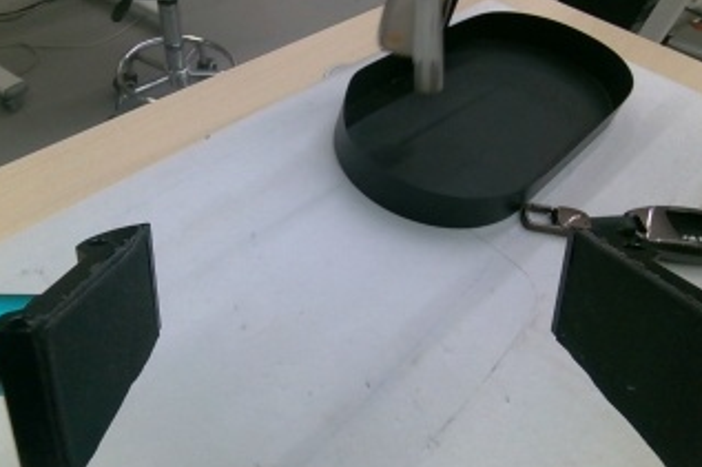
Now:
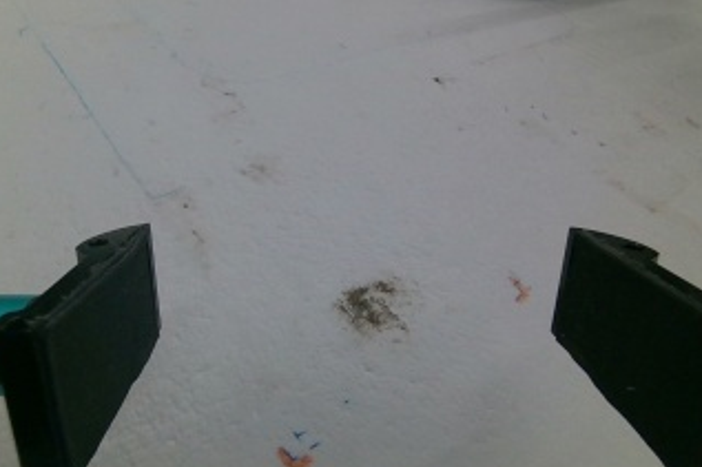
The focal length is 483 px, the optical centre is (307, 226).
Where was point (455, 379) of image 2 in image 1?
out of view
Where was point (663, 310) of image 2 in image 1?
on the gripper
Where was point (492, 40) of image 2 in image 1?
[446, 367]
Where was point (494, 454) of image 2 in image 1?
out of view
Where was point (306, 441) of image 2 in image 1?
out of view
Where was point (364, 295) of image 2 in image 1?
out of view
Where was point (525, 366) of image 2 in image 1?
out of view
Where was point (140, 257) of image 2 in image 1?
on the gripper
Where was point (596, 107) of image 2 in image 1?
out of view
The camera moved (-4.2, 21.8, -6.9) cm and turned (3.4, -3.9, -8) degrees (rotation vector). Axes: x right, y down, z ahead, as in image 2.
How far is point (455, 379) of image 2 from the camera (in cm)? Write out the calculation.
Match in image 1: out of view, so can't triangulate
Depth ≈ 14.4 cm
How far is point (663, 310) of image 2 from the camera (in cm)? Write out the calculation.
Match in image 1: it moves with the camera, so can't triangulate
Depth ≈ 6.8 cm
